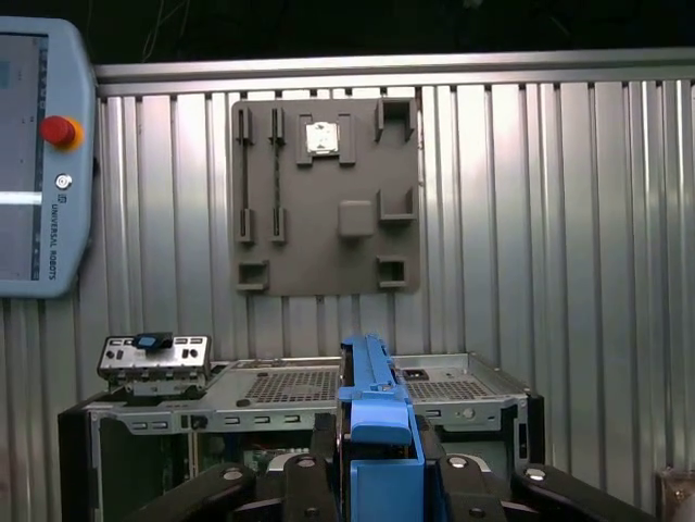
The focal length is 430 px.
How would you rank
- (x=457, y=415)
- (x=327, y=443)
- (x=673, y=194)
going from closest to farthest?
(x=327, y=443) → (x=457, y=415) → (x=673, y=194)

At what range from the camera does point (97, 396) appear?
35.4 cm

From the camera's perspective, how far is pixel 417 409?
0.314 metres

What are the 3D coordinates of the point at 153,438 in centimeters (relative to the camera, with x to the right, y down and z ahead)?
(-20.5, 18.1, 45.0)

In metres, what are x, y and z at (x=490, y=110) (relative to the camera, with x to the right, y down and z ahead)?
(0.164, -0.179, 0.491)

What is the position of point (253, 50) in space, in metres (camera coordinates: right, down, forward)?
(-0.291, -0.668, 1.320)

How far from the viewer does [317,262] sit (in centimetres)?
48.1

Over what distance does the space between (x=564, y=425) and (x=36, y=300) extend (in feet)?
2.041

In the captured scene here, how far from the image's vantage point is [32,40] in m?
0.449

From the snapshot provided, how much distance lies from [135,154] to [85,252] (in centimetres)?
12.5

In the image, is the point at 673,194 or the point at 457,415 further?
the point at 673,194

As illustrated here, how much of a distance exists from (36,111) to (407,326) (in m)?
0.464

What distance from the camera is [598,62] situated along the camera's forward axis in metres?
0.484

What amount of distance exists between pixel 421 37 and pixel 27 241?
4.058ft

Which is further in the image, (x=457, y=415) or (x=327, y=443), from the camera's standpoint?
(x=457, y=415)

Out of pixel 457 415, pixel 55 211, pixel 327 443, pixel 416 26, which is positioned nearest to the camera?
pixel 327 443

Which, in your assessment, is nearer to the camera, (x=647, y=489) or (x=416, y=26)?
(x=647, y=489)

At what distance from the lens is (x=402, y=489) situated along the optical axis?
11.9 cm

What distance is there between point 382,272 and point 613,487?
0.368 metres

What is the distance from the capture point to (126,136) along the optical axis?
0.485 meters

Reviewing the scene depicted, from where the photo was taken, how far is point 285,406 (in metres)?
0.320

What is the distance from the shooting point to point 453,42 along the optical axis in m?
1.316

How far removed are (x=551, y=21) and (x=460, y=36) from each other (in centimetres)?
28.2
